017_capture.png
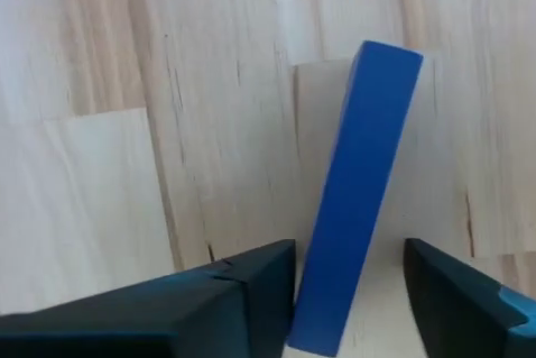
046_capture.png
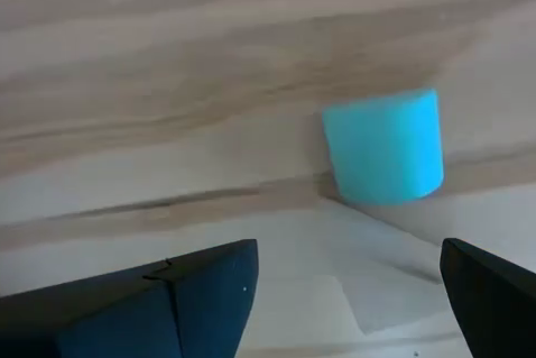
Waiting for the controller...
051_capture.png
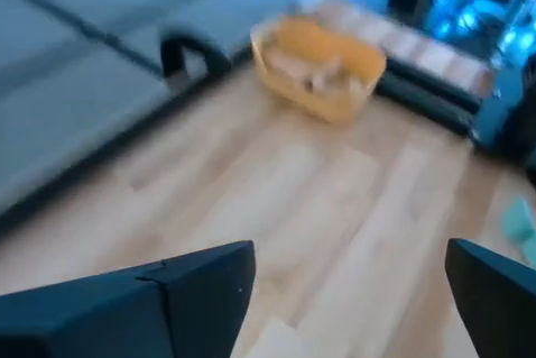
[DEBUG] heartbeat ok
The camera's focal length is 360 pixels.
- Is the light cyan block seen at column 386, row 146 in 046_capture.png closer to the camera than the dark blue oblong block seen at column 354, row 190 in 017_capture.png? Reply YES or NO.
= NO
